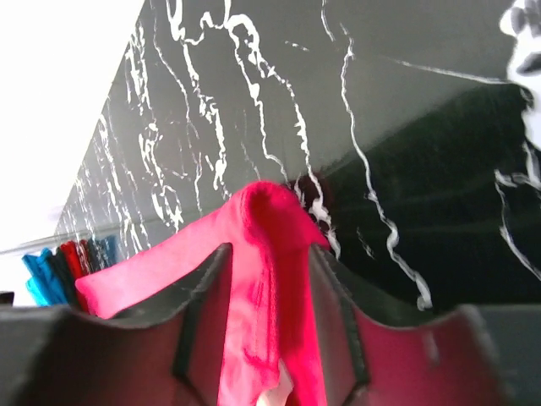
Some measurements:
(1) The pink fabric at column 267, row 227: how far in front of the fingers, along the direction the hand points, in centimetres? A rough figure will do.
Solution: approx. 1 centimetre
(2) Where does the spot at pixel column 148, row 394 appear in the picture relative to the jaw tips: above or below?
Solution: below
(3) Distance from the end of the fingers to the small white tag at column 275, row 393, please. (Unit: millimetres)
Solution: approx. 78 millimetres
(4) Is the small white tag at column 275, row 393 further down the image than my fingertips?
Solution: yes
